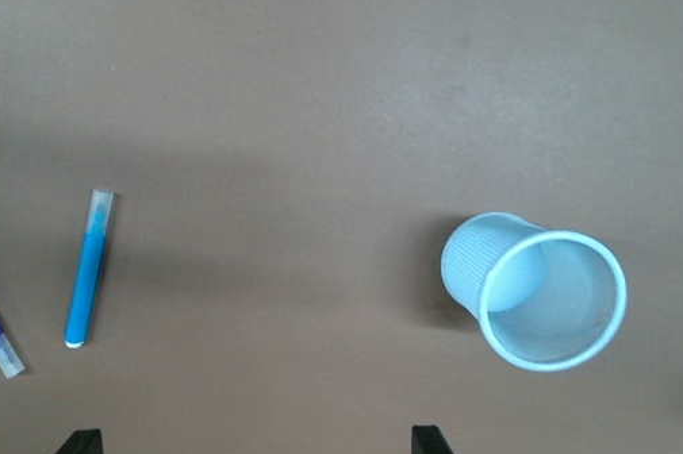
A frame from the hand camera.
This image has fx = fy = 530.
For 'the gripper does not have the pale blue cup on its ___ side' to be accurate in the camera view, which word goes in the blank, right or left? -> Left.
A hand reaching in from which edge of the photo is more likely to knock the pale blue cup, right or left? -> Right.
